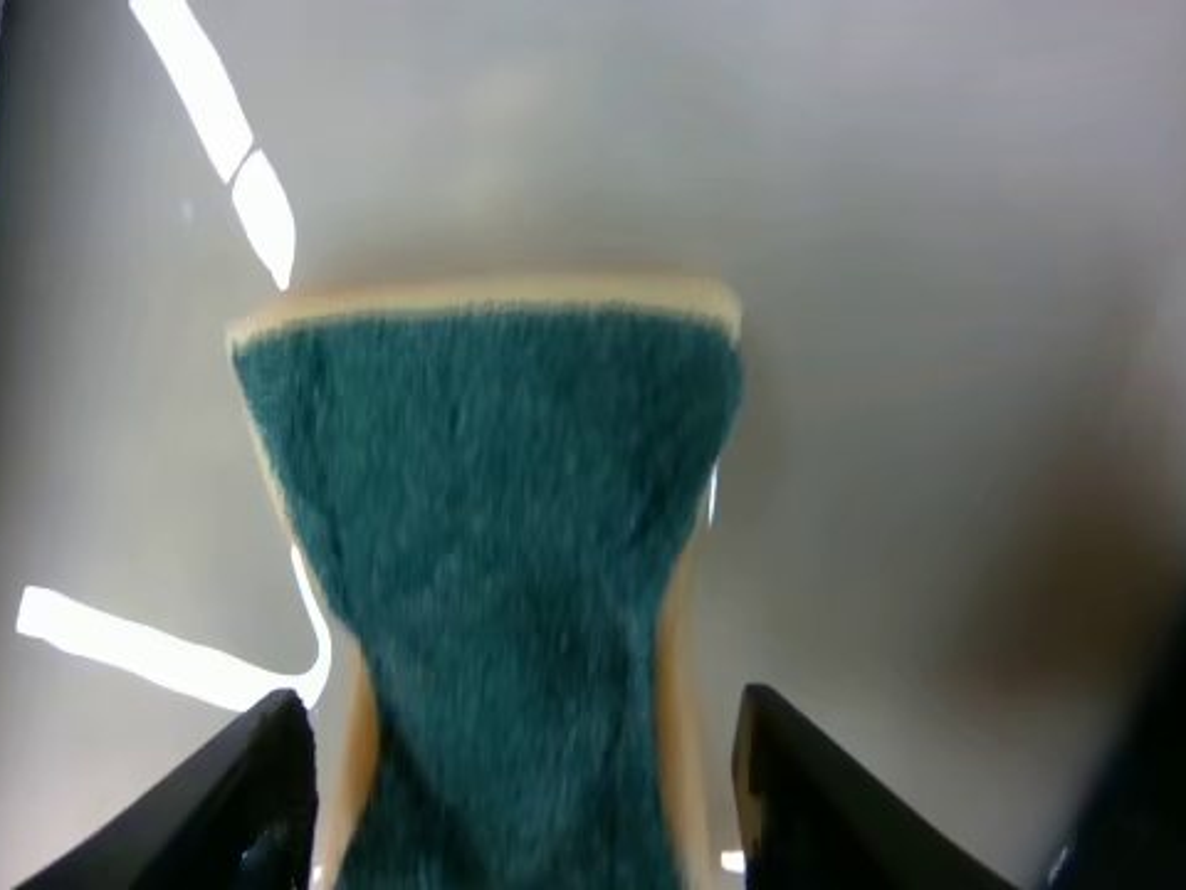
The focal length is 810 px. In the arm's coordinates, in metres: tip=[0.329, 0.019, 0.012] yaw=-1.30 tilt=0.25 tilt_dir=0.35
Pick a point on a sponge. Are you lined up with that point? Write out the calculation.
Sponge: pixel (492, 416)
Spot straight below the gripper: (516, 730)
Offset right in the image: about -0.003 m
Offset up in the image: about 0.038 m
Image right, in the arm's axes = (cos(yaw), sin(yaw)) = (cos(-1.30), sin(-1.30)) = (0.267, -0.964)
Image up, in the arm's axes = (-sin(yaw), cos(yaw)) = (0.964, 0.267)
Move = offset right * image right + offset up * image up = -0.003 * (0.267, -0.964) + 0.038 * (0.964, 0.267) = (0.036, 0.013) m
Target = tip + move = (0.329, 0.019) + (0.036, 0.013) = (0.365, 0.032) m
Distance to move = sqrt(0.036^2 + 0.013^2) = 0.038 m
Lined up (within 0.02 m)? 0.038 >= 0.02, so no
